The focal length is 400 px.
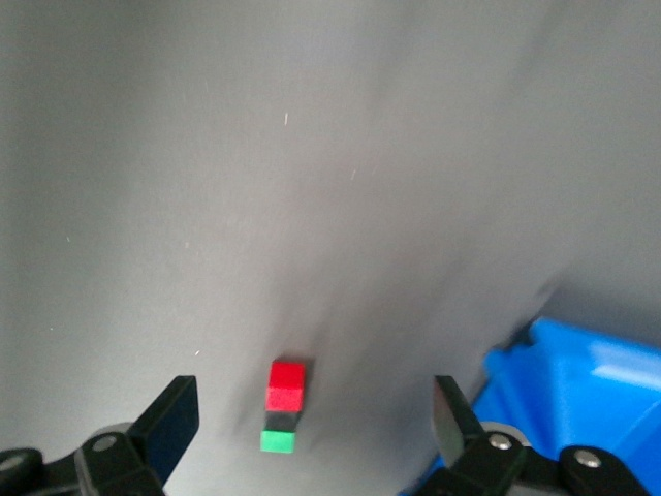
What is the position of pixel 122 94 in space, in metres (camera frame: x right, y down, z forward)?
(-0.163, -0.120, 0.307)

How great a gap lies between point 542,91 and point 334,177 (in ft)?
0.58

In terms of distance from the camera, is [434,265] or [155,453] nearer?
[155,453]

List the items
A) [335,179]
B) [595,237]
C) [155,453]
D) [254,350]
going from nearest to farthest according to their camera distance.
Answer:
[155,453] → [335,179] → [595,237] → [254,350]

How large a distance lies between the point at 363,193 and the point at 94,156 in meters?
0.23

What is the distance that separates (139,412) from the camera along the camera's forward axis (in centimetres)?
47.1

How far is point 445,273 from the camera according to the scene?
0.39 meters

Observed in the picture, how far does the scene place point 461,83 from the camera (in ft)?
1.00

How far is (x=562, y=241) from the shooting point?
0.37 metres

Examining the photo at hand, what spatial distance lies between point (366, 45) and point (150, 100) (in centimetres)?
17.1

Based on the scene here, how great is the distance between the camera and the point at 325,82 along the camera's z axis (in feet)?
1.00

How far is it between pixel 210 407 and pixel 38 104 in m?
0.35

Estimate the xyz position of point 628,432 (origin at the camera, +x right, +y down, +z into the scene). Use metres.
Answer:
(0.361, 0.224, 0.484)

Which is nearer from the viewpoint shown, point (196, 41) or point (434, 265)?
point (196, 41)

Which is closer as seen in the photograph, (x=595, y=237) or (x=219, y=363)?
(x=595, y=237)

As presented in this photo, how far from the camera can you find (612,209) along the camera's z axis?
1.169ft

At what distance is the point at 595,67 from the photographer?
30.1cm

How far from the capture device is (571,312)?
0.41 metres

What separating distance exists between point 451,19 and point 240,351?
0.36 meters

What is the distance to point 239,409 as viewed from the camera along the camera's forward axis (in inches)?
18.53

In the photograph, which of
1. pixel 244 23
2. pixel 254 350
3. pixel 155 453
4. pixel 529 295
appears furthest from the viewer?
pixel 254 350

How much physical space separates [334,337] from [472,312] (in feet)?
0.47

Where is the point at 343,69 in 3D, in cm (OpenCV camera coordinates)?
(0.8, -13.6, 30.1)
